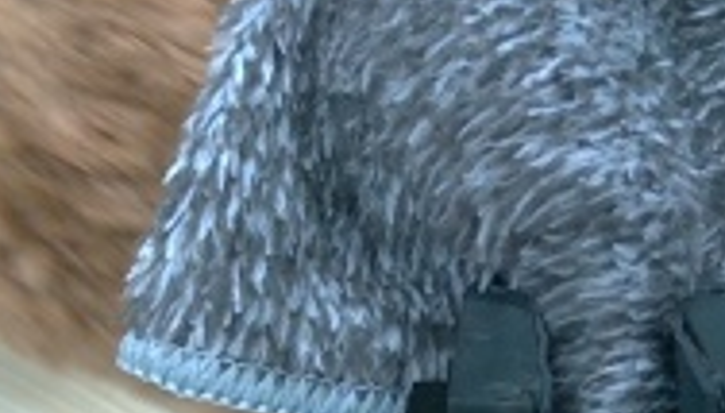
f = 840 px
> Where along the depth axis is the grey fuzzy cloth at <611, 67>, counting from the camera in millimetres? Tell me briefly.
The grey fuzzy cloth at <611, 67> sits about 93 mm away.
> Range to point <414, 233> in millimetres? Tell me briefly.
About 96 mm from the camera.
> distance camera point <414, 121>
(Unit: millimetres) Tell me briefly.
Its depth is about 94 mm.
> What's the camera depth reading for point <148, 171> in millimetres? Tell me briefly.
163 mm from the camera.
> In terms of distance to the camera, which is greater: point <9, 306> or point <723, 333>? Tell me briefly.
Point <9, 306>, it's more distant.
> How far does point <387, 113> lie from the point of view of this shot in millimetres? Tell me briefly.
It's about 95 mm away.
